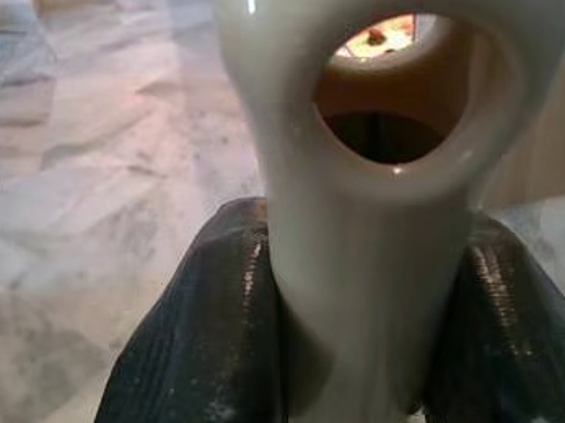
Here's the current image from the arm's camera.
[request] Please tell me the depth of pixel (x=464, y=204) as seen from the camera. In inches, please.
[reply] Approx. 2.5 inches
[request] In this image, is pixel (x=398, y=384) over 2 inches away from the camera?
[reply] Yes
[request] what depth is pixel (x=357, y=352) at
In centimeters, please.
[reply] Approx. 7.4 centimeters
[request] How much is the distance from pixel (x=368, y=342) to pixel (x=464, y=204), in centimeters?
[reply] Approx. 1.9 centimeters
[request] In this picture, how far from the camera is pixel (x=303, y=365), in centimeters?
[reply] Approx. 7.7 centimeters
